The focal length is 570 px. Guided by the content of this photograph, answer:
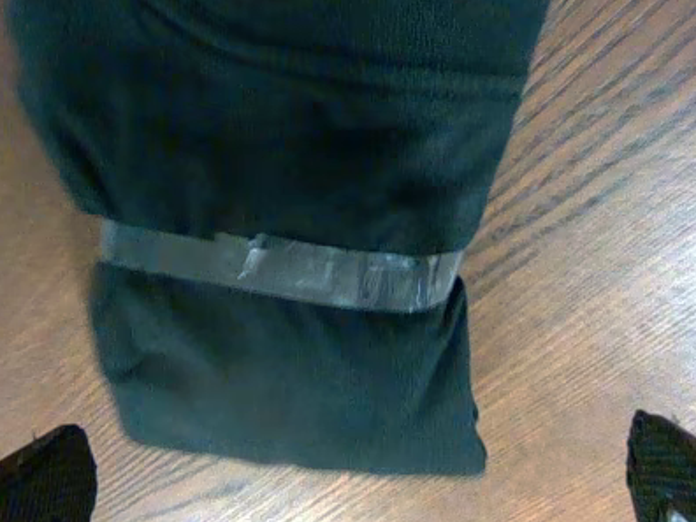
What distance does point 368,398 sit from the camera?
0.187 metres

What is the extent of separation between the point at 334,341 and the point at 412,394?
30 millimetres

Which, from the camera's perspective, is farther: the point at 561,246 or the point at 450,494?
the point at 450,494

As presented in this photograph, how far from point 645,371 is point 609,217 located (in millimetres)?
50

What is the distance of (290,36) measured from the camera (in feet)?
0.508

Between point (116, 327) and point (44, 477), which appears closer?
point (44, 477)

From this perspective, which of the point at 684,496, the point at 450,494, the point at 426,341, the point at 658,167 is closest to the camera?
the point at 684,496

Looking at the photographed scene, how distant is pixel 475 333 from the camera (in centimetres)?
18.0

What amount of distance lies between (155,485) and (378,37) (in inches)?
7.25

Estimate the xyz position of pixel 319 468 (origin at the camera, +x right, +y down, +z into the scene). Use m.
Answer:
(-0.010, 0.074, 0.205)

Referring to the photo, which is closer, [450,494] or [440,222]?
[440,222]

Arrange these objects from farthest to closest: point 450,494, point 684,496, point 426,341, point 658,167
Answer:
point 450,494
point 426,341
point 658,167
point 684,496

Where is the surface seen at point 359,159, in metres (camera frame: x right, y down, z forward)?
(0.003, -0.029, 0.163)

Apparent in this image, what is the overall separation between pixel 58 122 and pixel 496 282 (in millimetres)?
146

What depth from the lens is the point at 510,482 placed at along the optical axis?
0.638 ft

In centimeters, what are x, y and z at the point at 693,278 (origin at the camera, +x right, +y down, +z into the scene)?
(9.8, 0.5, 16.3)

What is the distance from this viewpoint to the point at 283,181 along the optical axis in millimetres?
170

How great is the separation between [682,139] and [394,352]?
0.330 feet

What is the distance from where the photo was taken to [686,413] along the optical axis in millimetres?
176

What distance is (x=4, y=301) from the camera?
0.208 meters

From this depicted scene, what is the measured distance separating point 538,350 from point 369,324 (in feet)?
0.173

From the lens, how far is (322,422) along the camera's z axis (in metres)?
0.194

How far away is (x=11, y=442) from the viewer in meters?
0.230
